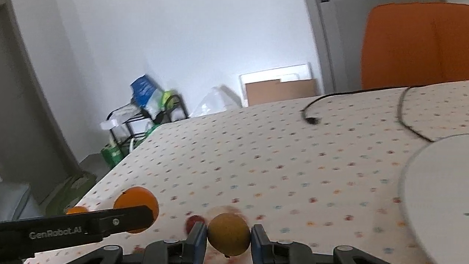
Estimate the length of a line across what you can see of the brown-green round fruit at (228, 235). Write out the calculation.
Physical span ≈ 1.9 cm
Endpoints: (218, 250), (241, 218)
Span in pixels = sqrt((241 - 218)^2 + (250 - 218)^2) = 39 px
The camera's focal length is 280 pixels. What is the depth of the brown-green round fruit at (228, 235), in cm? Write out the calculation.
Depth = focal length * physical span / span in pixels = 280 * 1.9 / 39 = 13.6 cm
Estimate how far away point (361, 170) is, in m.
0.288
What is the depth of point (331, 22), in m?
1.378
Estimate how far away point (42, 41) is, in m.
1.954
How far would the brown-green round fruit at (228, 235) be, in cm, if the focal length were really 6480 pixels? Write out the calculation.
Depth = focal length * physical span / span in pixels = 6480 * 1.9 / 39 = 315.7 cm
